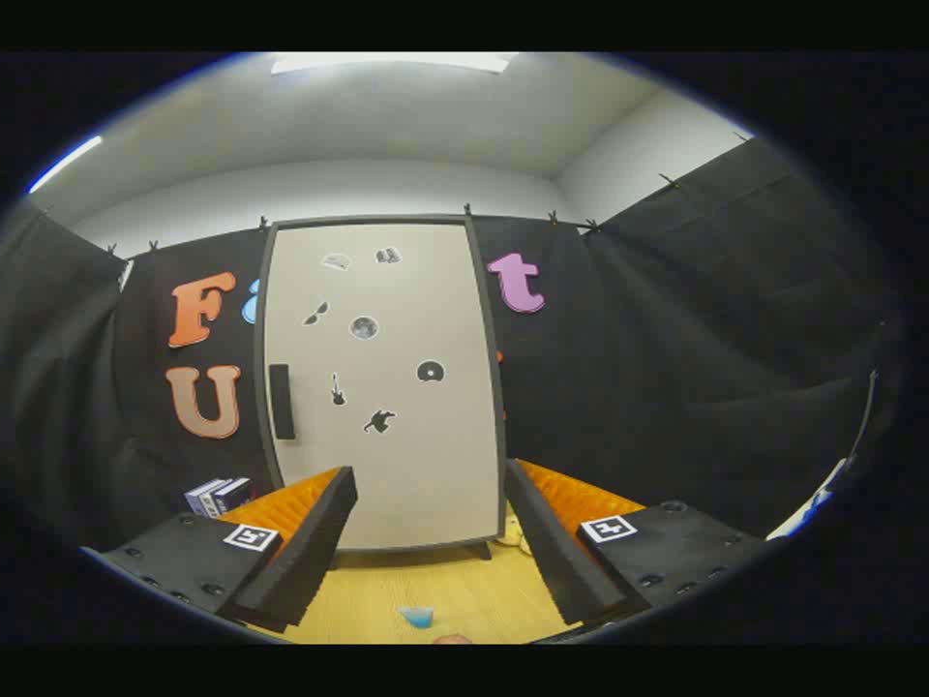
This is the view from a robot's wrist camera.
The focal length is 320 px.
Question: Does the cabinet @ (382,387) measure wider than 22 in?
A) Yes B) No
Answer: B

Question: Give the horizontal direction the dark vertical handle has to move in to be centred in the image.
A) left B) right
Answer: B

